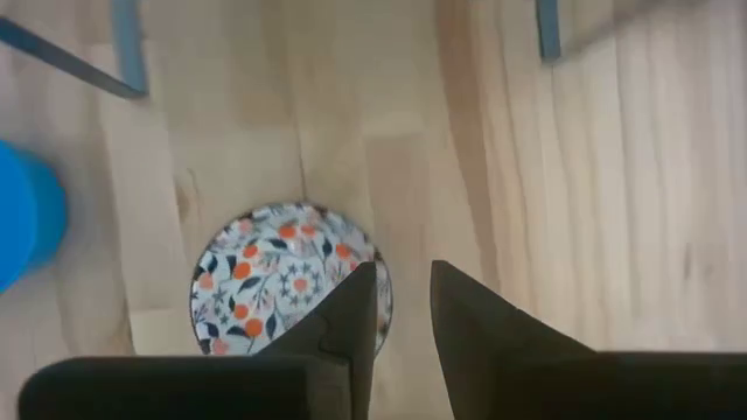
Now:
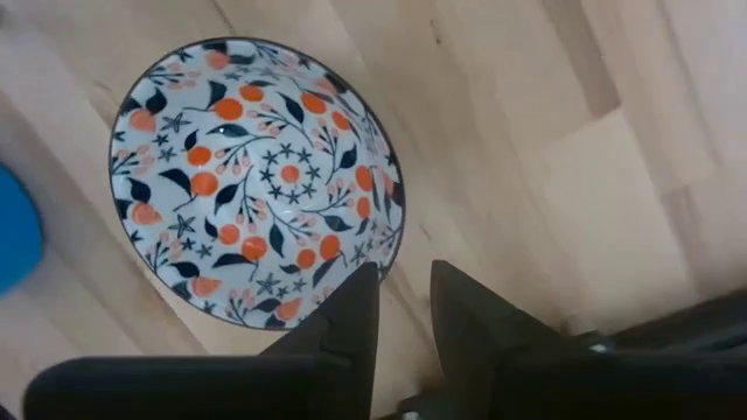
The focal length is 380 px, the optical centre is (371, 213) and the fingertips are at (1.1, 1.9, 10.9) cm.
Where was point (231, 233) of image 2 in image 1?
[242, 311]
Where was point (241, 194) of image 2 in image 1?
[259, 285]
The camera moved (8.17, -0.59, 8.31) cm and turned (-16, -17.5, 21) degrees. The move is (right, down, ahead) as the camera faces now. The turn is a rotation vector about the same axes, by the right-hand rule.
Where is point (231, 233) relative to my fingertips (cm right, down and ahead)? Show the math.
Match in image 1: (242, 311)
Lens distortion: small
Corrected for the turn = (242, 311) rotated by (16, 17.5, -21) degrees = (385, 218)
Shift in x = 385 − 231 = 154 px
Pixels from centre = 385 − 371 = 14 px
Depth = (focal length × move right − pixels from centre × move ahead) ÷ shift = (380 × 8.17 − 14 × 8.31) ÷ 154 = (3104.6 − 116.34) ÷ 154 = 2988.26 ÷ 154 = 19.4 cm
Right of the camera = (x − centre x) × depth ÷ focal length = (231 − 371) × 19.4 ÷ 380 = -7.1 cm
Down from the camera = (y − centre y) × depth ÷ focal length = (233 − 213) × 19.4 ÷ 380 = 1.0 cm
From the fingertips = (right, down, depth) − fingertips = (-7.1, 1.0, 19.4) − (1.1, 1.9, 10.9) = (-8.2, -0.9, 8.5) cm
Between the fingers? no
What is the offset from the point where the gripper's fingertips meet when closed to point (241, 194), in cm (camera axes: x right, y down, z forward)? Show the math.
Match in image 1: (259, 285)
Lens distortion: small
Corrected for the turn = (259, 285) rotated by (16, 17.5, -21) degrees = (390, 192)
Shift in x = 390 − 241 = 149 px
Pixels from centre = 390 − 371 = 19 px
Depth = (focal length × move right − pixels from centre × move ahead) ÷ shift = (380 × 8.17 − 19 × 8.31) ÷ 149 = (3104.6 − 157.89) ÷ 149 = 2946.71 ÷ 149 = 19.8 cm
Right of the camera = (x − centre x) × depth ÷ focal length = (241 − 371) × 19.8 ÷ 380 = -6.8 cm
Down from the camera = (y − centre y) × depth ÷ focal length = (194 − 213) × 19.8 ÷ 380 = -1.0 cm
From the fingertips = (right, down, depth) − fingertips = (-6.8, -1.0, 19.8) − (1.1, 1.9, 10.9) = (-7.9, -2.9, 8.9) cm
Between the fingers? no
